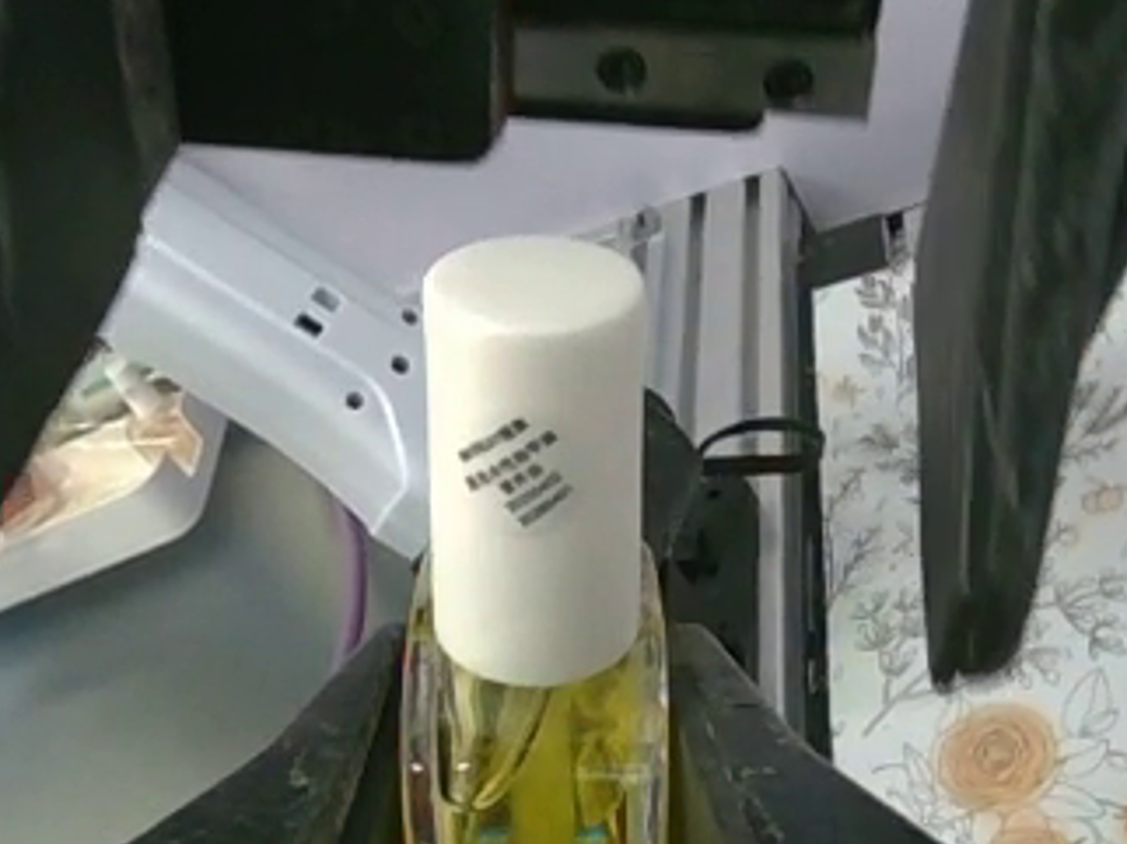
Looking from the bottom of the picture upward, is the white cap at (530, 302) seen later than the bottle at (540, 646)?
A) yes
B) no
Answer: A)
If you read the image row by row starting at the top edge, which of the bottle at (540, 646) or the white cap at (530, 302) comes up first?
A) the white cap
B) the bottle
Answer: A)
